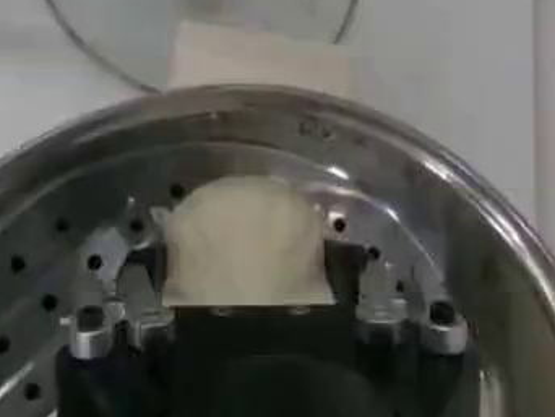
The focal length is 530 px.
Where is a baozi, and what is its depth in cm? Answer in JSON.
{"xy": [244, 245], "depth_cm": 18.8}
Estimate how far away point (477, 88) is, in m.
0.484
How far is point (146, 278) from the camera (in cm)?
15.9
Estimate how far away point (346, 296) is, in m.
0.173
